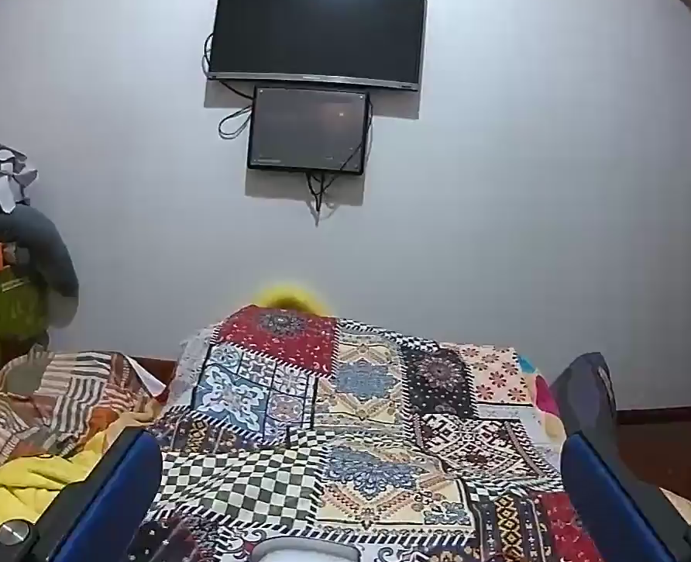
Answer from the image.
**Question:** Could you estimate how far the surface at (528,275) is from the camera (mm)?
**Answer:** 1735 mm

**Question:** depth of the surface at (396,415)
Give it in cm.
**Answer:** 84.5 cm

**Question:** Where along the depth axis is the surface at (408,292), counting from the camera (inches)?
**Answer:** 68.8 in

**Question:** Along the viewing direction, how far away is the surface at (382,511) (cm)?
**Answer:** 46.9 cm

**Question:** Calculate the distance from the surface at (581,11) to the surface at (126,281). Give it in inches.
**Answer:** 83.0 in

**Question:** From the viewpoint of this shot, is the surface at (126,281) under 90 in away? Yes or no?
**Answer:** Yes

